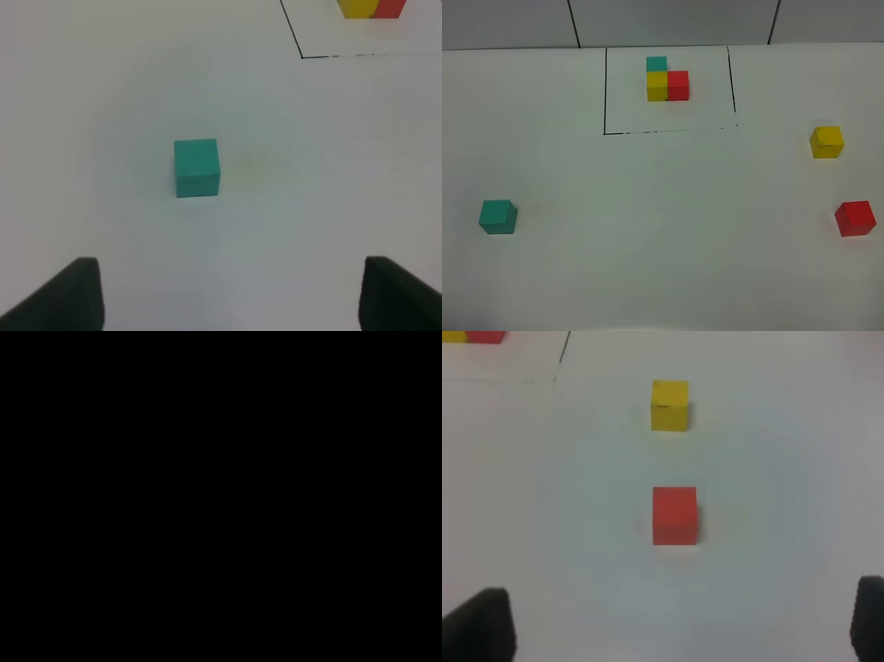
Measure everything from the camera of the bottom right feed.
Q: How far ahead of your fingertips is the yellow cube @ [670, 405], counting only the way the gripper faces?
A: About 35.1 cm.
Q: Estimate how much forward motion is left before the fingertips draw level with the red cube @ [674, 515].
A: About 23.2 cm.
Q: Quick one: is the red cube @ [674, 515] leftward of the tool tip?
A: Nope.
